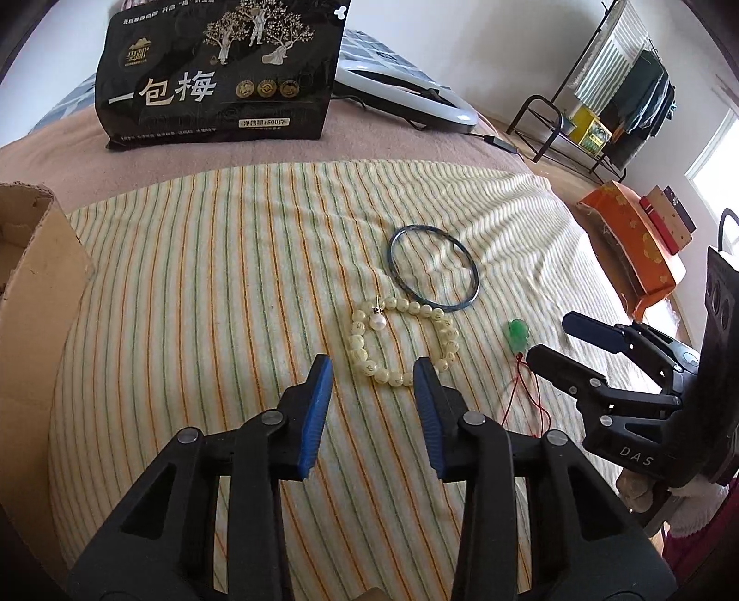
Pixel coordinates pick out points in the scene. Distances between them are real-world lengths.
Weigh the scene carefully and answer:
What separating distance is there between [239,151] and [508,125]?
2.165m

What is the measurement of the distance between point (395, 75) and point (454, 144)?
0.240 metres

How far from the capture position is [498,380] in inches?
6.38

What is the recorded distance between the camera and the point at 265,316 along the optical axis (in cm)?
14.0

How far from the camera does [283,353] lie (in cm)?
13.3

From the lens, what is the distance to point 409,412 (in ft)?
0.448

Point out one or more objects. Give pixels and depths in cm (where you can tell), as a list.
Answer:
- cream bead bracelet (358,345)
- pearl earring (378,321): 15.2 cm
- green pendant (517,331): 18.4 cm
- cardboard box (37,278)
- black snack bag (217,70): 16.2 cm
- striped towel (208,278): 14.0 cm

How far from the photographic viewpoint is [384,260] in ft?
0.603

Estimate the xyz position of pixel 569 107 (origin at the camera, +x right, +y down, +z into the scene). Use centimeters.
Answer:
(136.7, -126.9, 129.3)

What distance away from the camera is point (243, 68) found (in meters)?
0.168

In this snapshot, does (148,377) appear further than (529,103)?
No

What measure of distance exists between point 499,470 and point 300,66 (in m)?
0.280

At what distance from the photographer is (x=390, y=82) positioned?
0.414m

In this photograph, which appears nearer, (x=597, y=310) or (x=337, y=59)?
(x=337, y=59)

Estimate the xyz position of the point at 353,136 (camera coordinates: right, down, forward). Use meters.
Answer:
(-0.018, -0.160, 0.264)

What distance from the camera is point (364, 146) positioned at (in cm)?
25.8

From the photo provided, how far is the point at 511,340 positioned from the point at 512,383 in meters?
0.031

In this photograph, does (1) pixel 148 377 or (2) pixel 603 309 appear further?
(2) pixel 603 309
